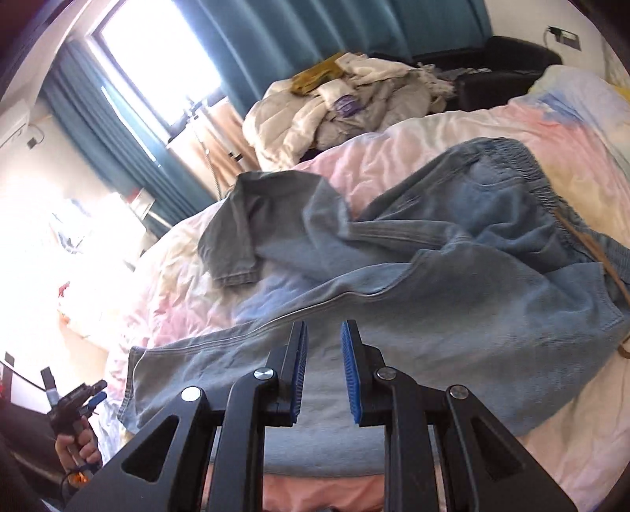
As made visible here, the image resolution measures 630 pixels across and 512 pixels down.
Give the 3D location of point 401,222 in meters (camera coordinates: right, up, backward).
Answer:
(0.101, 0.053, -0.285)

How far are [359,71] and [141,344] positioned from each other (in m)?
1.212

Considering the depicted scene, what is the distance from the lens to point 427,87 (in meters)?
0.745

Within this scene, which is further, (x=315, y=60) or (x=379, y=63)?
(x=315, y=60)

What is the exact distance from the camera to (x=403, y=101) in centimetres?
76.0

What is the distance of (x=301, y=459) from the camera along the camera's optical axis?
206mm

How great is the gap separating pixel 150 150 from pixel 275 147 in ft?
3.624

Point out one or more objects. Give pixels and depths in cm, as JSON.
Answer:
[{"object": "hemmed cuff", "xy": [133, 378], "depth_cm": 37.2}]

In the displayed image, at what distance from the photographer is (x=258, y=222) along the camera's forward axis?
47.5cm

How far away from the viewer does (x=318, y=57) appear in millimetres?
976

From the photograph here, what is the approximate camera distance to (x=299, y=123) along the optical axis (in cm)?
88.9

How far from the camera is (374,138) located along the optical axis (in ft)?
1.584

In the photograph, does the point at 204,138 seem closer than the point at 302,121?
No

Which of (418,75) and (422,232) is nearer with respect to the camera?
(422,232)

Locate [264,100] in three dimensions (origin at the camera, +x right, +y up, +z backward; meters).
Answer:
(-0.278, 0.818, -0.979)

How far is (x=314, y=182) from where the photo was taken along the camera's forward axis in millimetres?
423

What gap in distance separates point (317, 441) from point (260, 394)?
216 mm

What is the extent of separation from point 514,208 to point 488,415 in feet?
0.914
